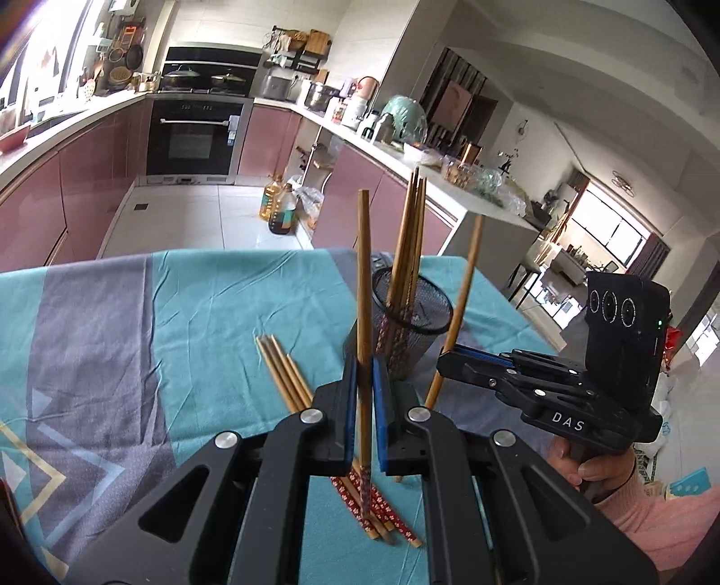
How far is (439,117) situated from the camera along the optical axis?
9.735ft

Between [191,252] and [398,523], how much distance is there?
0.371m

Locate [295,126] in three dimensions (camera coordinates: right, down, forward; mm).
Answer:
(-512, -1272, 1827)

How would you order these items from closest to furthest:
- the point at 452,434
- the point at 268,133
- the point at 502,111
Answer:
the point at 452,434 < the point at 268,133 < the point at 502,111

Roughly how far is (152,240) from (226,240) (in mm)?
478

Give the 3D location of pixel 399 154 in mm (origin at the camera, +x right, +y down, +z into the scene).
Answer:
(158, -586, 1078)

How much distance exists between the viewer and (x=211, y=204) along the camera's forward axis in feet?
5.769

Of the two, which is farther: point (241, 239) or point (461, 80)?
point (461, 80)

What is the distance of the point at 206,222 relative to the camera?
1583 millimetres

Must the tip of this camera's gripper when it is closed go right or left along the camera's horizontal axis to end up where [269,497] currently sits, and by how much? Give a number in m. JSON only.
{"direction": "left", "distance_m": 0.021}

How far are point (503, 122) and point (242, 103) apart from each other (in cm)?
390.3

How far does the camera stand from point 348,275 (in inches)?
15.78

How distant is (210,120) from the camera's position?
158.1cm

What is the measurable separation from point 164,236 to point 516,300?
311.9 cm

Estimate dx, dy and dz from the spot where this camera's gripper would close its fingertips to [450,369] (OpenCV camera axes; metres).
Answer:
(0.059, 0.017, 0.042)

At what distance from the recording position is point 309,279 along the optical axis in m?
0.367

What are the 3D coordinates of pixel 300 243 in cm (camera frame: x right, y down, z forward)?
(-40.2, -31.0, 175.9)

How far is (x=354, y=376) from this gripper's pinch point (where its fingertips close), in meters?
0.026

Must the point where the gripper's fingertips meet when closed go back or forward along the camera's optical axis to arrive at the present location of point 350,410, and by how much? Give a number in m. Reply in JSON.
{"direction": "back", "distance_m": 0.045}

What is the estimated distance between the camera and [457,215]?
2.455ft

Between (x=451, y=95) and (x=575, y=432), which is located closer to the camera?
(x=575, y=432)

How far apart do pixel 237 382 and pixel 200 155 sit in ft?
7.389

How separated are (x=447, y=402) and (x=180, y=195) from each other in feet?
7.323

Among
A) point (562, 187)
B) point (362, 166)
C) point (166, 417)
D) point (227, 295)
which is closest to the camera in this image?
point (166, 417)

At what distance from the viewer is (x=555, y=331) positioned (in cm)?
286.0

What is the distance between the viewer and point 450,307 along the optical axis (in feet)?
0.886

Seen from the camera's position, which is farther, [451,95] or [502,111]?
[502,111]
